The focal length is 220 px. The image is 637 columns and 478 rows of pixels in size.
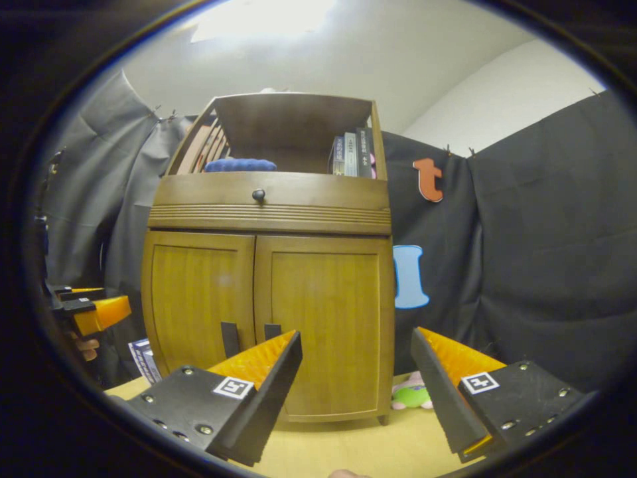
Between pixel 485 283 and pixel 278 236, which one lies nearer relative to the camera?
pixel 278 236

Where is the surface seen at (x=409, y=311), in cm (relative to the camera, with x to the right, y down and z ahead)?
(37.0, 34.6, 78.1)

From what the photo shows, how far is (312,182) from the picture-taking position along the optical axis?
1.438ft

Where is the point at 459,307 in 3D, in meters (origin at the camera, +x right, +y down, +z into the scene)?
(0.675, 0.381, 0.826)

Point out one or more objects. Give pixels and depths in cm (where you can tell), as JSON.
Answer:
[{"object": "tabletop", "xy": [352, 445]}, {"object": "small green toy", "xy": [411, 396], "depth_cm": 43.0}, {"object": "blue cloth", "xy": [239, 164], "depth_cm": 45.2}, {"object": "round knob", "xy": [258, 195], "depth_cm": 39.6}]

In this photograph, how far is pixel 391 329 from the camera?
14.80 inches

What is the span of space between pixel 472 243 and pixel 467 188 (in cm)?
38.2

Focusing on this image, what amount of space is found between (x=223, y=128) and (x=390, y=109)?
6.580 feet

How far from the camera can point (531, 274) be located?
23.02 inches

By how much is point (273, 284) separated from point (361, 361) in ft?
0.81

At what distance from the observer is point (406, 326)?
0.77 m

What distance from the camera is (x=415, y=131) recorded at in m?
1.95

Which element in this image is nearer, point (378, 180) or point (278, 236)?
point (278, 236)

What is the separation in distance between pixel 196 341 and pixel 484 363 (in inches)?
17.85

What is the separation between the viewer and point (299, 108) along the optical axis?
0.64m

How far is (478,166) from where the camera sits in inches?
39.37

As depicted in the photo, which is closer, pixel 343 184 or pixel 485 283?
pixel 343 184

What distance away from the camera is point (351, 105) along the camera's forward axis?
61.2 cm
